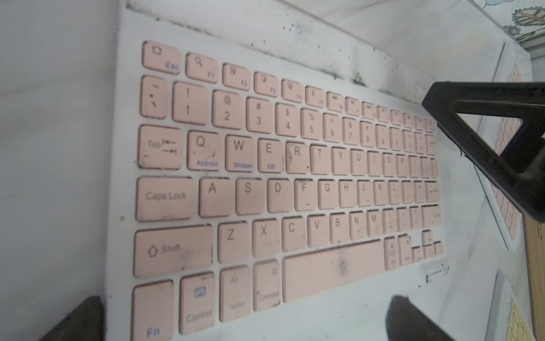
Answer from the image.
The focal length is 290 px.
For this image, is the camera closer to pixel (20, 198) or not, when compared with pixel (352, 217)?
a: No
b: Yes

b

Depth ordering question: pixel (105, 277) in front of pixel (372, 222) relative to the camera?
a: Yes
b: No

a

How far back from the lens is pixel (10, 317)?
a: 0.045 m
b: 0.080 m

b

Find the distance between pixel (340, 116) and pixel (182, 272).
a: 0.111 m
b: 0.208 m

a

Can you tell how far pixel (340, 116) is from the camera?
a: 0.077 m
b: 0.162 m

b

Looking at this photo, what's the depth of pixel (182, 272)?
a: 0.048 m
b: 0.099 m

b

Now find how far pixel (10, 317) is from pixel (352, 217).
a: 0.402 m
b: 0.147 m
c: 0.665 m
d: 0.243 m

b

